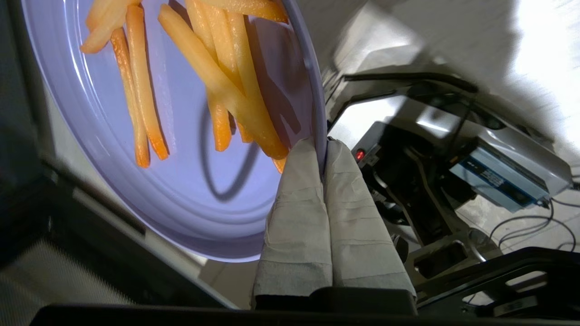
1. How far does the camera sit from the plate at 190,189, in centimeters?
19.3 cm
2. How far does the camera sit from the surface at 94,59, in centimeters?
18.5 cm
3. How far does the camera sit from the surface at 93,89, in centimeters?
19.4 cm
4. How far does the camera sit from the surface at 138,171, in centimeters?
20.3 cm
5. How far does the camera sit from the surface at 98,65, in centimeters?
18.7 cm
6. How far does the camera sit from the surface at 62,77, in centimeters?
18.7 cm
